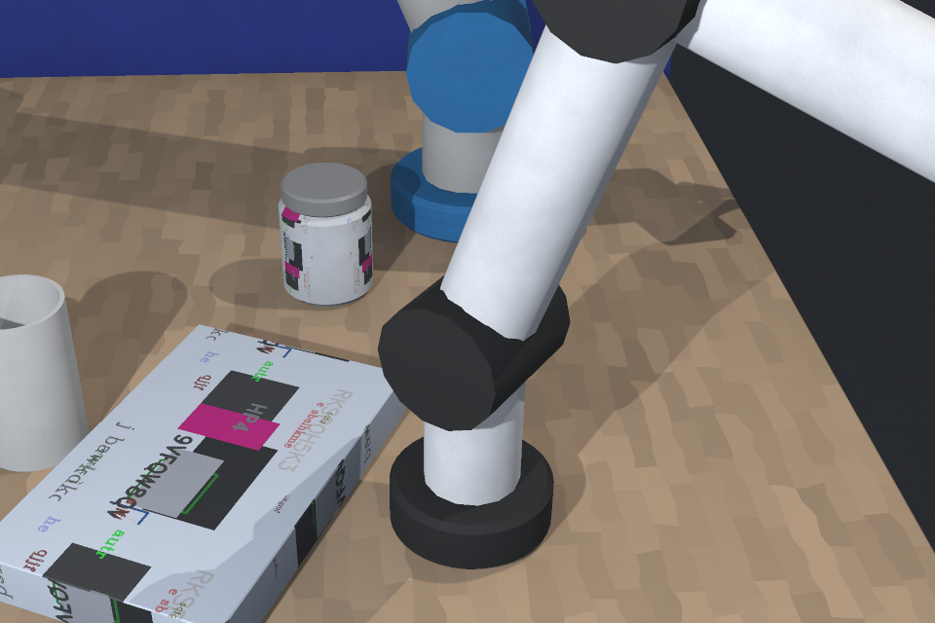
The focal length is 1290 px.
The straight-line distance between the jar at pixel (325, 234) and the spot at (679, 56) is 3088 mm.
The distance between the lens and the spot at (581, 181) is 614 mm.
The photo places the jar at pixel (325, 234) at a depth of 954 mm.
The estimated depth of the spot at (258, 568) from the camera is 711 mm.
